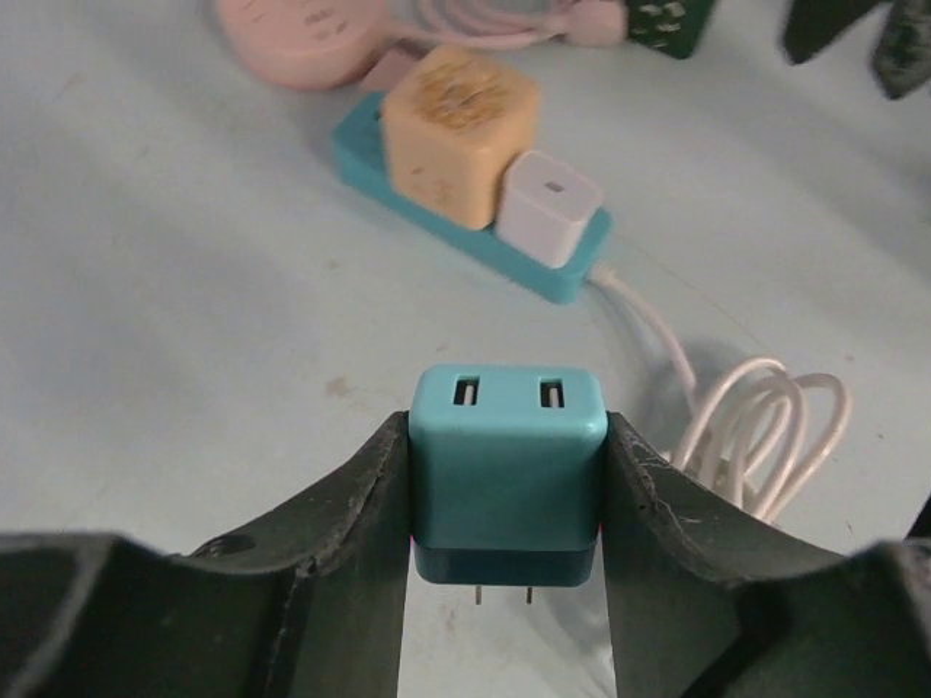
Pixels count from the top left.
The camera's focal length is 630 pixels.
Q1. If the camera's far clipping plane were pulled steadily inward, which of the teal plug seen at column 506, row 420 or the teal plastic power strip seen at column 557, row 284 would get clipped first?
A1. The teal plastic power strip.

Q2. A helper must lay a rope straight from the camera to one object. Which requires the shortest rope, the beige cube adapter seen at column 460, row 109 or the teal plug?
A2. The teal plug.

